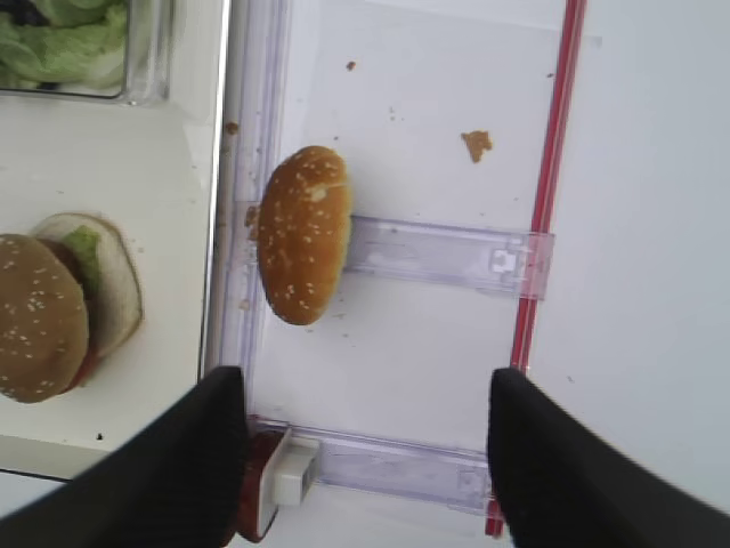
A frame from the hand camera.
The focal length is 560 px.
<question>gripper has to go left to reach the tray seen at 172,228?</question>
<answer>yep</answer>
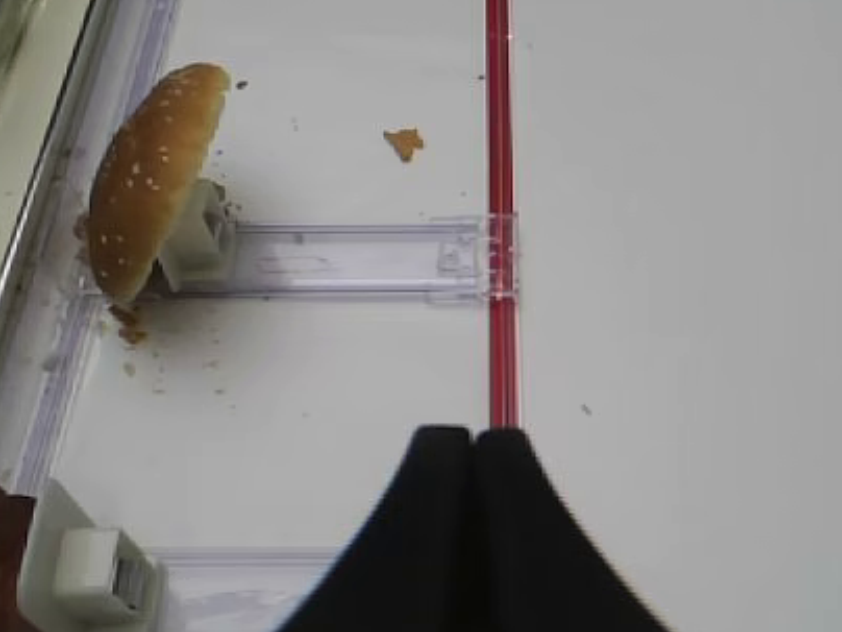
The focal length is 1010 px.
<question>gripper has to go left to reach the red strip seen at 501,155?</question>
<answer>nope</answer>
